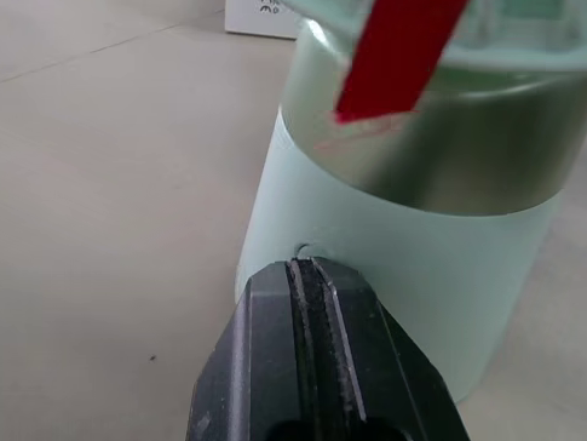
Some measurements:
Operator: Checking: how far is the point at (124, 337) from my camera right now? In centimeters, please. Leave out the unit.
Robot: 12.5
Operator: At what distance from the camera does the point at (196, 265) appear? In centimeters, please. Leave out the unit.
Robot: 15.0
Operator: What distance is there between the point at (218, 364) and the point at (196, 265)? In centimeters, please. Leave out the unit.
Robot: 8.8
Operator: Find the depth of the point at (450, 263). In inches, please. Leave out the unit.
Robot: 3.8
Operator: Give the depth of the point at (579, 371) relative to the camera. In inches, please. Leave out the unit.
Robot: 5.4
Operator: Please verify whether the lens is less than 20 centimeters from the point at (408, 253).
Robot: yes
